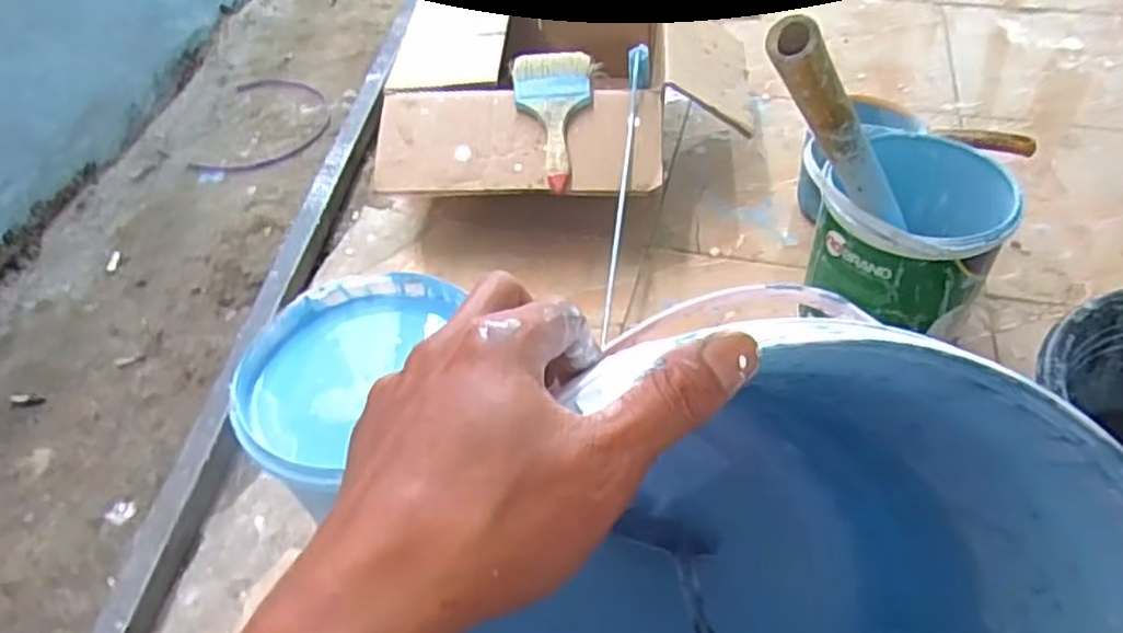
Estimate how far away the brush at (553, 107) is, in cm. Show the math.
Opposite edges: (553, 52), (553, 191)
True span across the line of sight ≈ 17.0 cm
Span in pixels = 191 - 52 = 139 px
Focal length ≈ 770 px
Distance from the camera = focal length · true span / span in pixels = 770 · 17.0 / 139 = 94.2 cm
